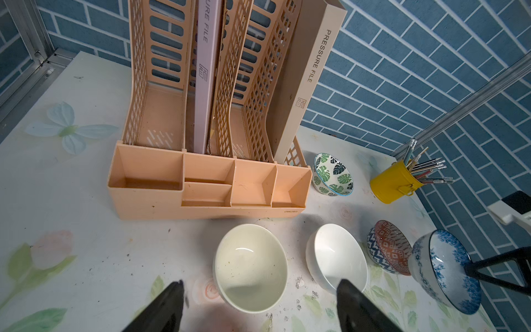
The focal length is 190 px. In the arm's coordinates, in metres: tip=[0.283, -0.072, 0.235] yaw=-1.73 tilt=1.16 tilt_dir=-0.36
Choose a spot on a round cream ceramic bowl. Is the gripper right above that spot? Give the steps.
Round cream ceramic bowl: at (336, 261)
Spot straight below the gripper: (194, 307)
Gap right in the picture ≈ 0.252 m
Gap up in the picture ≈ 0.074 m
Picture right, in the arm's axes = (cos(yaw), sin(yaw)) = (cos(-1.73), sin(-1.73)) = (-0.159, -0.987)
Picture up, in the arm's axes = (-sin(yaw), cos(yaw)) = (0.987, -0.159)
Move = gap right × picture right + gap up × picture up = 0.252 × (-0.159, -0.987) + 0.074 × (0.987, -0.159) = (0.033, -0.260) m
New position = tip + move = (0.283, -0.072) + (0.033, -0.260) = (0.316, -0.332) m
Length of the move = √(0.033² + (-0.260)²) = 0.262 m
Lined up (within 0.02 m)? 0.262 ≥ 0.02, so no
